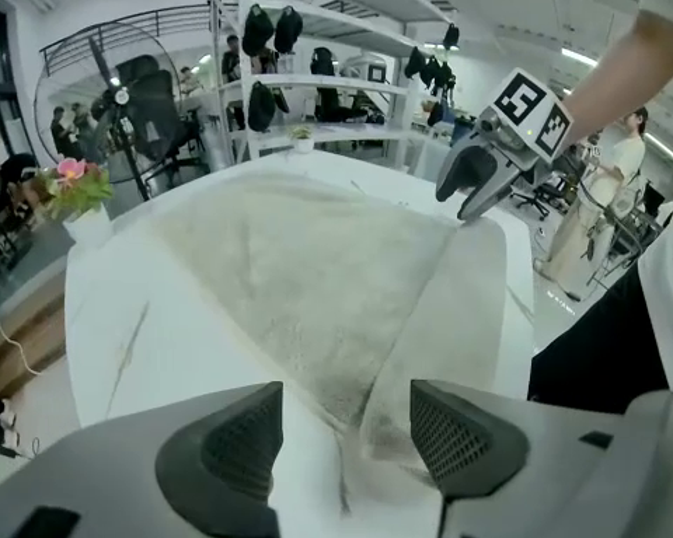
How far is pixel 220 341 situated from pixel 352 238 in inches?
7.96

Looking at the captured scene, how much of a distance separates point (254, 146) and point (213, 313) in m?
1.216

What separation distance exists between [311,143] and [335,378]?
25.29 inches

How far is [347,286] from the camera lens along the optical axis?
0.224 meters

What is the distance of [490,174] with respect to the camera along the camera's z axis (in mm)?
229

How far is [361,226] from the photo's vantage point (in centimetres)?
31.2

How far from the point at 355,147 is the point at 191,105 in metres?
1.777

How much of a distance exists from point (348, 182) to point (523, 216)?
2.915 metres

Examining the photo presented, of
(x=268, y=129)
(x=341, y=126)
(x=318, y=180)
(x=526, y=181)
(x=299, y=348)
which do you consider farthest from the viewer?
(x=341, y=126)

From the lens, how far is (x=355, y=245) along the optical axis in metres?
0.277

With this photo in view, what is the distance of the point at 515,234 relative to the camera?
1.083ft

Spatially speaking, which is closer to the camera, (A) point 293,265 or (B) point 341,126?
(A) point 293,265

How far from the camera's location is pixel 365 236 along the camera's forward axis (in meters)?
0.294

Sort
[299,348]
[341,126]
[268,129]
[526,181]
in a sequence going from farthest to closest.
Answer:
[341,126] → [268,129] → [526,181] → [299,348]

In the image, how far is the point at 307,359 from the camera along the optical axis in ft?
0.537

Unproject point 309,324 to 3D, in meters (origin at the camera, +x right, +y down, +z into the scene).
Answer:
(-0.025, 0.051, 0.189)

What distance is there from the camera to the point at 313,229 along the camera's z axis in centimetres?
30.3

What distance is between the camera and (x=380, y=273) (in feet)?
0.785

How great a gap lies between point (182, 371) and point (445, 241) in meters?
0.353

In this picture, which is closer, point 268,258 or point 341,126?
point 268,258

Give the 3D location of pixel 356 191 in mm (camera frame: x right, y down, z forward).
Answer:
(40, -156, 410)

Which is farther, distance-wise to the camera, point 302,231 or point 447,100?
point 447,100

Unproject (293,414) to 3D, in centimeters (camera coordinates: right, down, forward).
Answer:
(-3.2, 10.4, 13.3)
